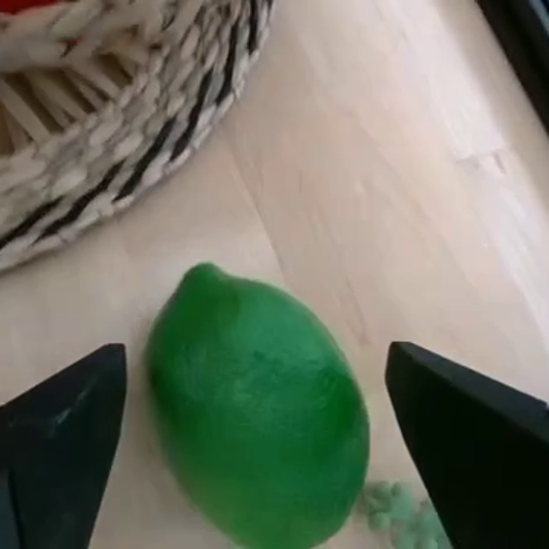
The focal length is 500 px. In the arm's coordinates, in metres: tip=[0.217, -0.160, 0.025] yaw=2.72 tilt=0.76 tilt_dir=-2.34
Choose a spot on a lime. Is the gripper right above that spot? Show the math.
Lime: at (250, 400)
Spot straight below the gripper: (256, 361)
Error right in the image ~ -0.004 m
Error up in the image ~ -0.009 m
Image right, in the arm's axes = (cos(yaw), sin(yaw)) = (cos(2.72), sin(2.72)) = (-0.912, 0.409)
Image up, in the arm's axes = (-sin(yaw), cos(yaw)) = (-0.409, -0.912)
Move = error right * image right + error up * image up = -0.004 * (-0.912, 0.409) + (-0.009) * (-0.409, -0.912) = (0.007, 0.007) m
Target = tip + move = (0.217, -0.160) + (0.007, 0.007) = (0.224, -0.153) m
Distance to move = sqrt(0.007**2 + 0.007**2) = 0.010 m
Lined up (within 0.02 m)? 0.010 < 0.02, so yes
